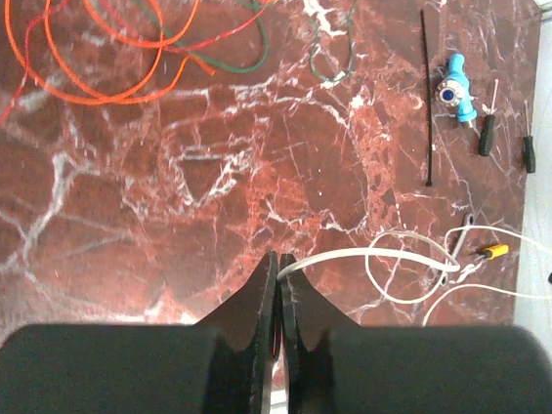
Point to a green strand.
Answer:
[242, 70]

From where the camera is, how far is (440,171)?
0.561 m

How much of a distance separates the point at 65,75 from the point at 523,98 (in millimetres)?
801

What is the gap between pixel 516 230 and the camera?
73.5cm

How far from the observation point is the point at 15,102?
248 mm

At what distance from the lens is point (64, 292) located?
0.269 m

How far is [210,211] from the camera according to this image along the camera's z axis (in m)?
0.336

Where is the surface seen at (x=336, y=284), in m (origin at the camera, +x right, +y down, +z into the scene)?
(0.069, 0.089, 0.436)

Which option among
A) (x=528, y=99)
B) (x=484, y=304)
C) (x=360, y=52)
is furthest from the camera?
(x=528, y=99)

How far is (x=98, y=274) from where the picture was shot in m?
0.282

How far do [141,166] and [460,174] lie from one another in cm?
49.9

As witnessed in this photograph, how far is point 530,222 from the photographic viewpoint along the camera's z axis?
0.773 metres

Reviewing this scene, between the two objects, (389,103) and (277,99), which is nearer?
(277,99)

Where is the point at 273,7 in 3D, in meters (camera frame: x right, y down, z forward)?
(-0.003, -0.194, 0.369)

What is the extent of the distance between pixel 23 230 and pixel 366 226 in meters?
0.350

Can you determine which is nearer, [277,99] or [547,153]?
[277,99]

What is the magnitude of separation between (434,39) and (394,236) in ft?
0.958

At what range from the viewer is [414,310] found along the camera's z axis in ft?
1.753
